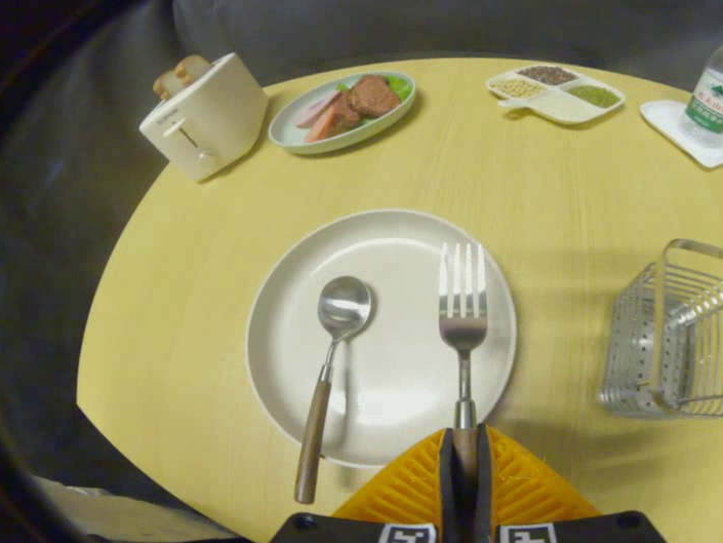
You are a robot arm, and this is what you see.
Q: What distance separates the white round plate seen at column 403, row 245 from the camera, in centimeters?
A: 29 centimeters
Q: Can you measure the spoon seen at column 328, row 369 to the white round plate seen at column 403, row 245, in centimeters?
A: 13 centimeters
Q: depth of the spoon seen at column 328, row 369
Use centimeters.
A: 24 centimeters
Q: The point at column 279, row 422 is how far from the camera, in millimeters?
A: 230 millimeters
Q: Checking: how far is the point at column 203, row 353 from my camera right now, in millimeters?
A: 342 millimeters
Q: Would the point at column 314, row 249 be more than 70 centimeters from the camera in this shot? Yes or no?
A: no
